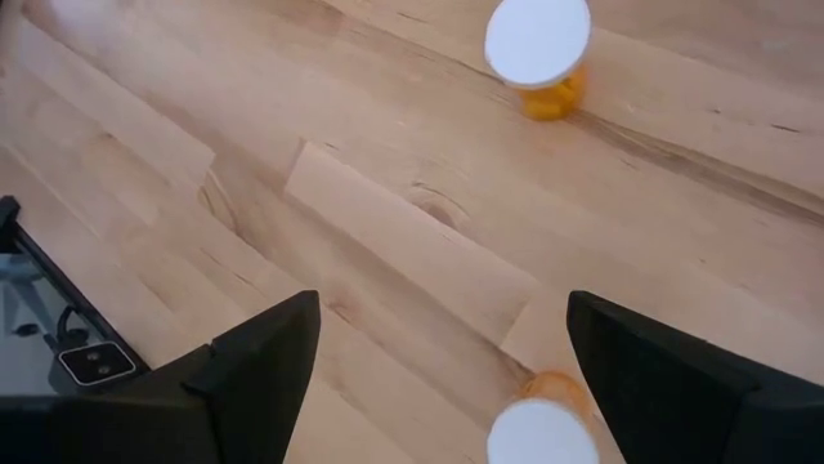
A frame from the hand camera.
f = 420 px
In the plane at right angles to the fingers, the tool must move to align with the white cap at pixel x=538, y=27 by 1.8in to the right and 3.0in up.
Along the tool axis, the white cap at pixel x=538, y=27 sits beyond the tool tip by 4.1in.
